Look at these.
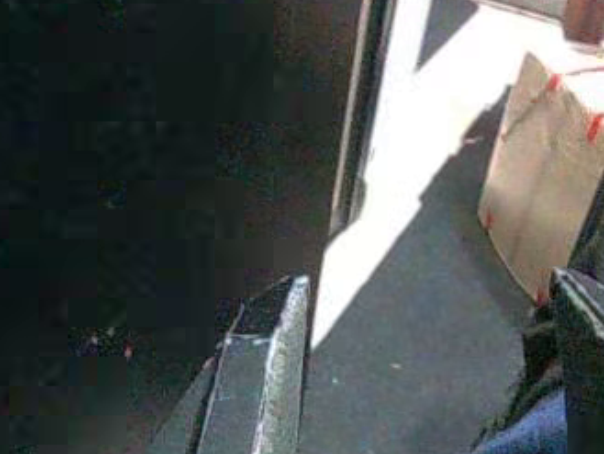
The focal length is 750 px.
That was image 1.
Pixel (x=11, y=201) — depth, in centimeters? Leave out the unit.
19
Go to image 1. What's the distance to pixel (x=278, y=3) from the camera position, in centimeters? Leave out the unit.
29
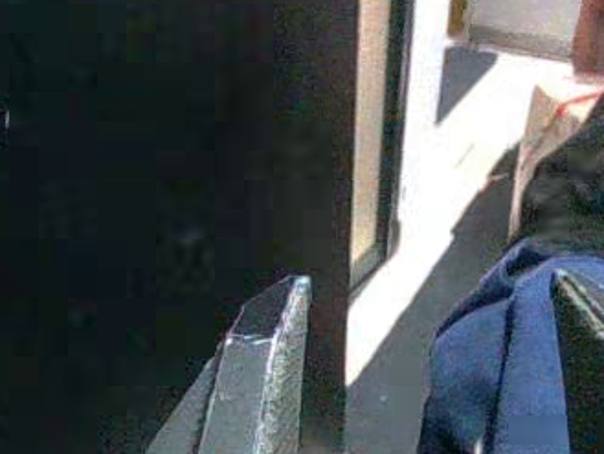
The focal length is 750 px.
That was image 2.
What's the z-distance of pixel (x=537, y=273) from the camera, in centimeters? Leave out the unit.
34
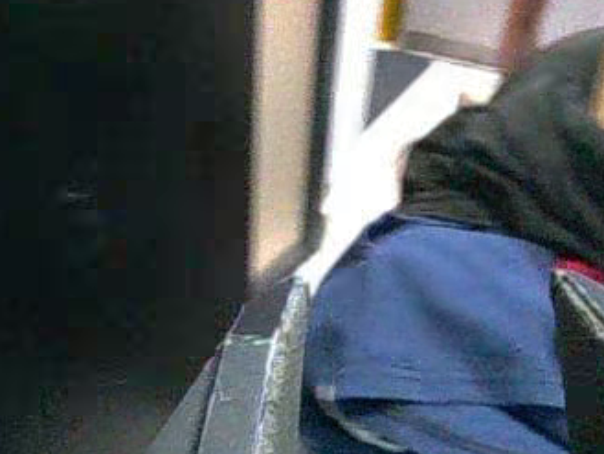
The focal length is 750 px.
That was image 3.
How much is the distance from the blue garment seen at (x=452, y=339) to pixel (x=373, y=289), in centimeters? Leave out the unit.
4
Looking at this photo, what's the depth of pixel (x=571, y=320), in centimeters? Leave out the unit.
10
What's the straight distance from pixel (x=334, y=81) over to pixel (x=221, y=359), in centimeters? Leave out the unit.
116
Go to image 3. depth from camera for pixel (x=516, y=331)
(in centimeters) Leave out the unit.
32
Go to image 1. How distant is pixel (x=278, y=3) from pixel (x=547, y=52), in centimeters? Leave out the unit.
88
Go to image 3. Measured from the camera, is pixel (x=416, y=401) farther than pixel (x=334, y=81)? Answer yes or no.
no
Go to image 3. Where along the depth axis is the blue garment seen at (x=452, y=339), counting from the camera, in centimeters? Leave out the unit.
33
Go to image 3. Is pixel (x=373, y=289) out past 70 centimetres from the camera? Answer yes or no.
no
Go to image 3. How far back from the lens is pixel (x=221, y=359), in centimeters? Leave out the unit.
9
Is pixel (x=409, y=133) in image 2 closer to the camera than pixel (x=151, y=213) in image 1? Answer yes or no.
no
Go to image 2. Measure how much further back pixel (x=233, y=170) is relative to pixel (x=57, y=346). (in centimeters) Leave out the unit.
9
